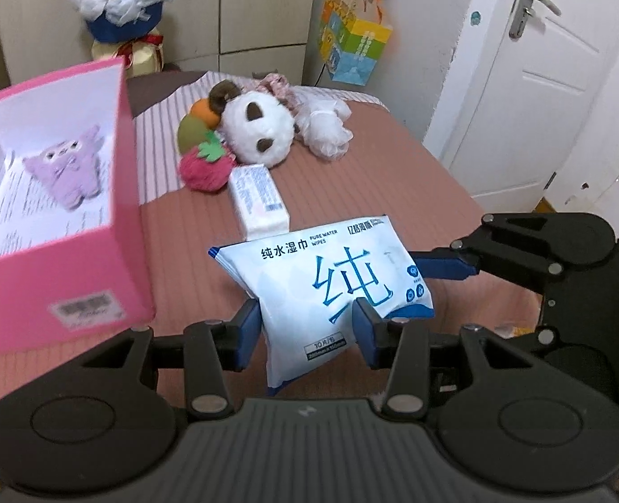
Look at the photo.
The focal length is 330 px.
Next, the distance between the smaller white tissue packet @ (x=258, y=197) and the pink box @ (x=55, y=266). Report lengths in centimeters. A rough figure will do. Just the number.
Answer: 19
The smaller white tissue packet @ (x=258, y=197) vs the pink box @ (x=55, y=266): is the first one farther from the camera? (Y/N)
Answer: Y
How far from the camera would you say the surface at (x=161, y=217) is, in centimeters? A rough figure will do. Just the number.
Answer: 30
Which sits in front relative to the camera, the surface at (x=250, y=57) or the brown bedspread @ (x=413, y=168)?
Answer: brown bedspread @ (x=413, y=168)
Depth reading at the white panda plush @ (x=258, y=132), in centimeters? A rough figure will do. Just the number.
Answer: 32
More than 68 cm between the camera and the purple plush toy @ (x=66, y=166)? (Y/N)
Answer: N
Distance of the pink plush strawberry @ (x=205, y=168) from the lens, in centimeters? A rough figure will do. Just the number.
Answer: 30
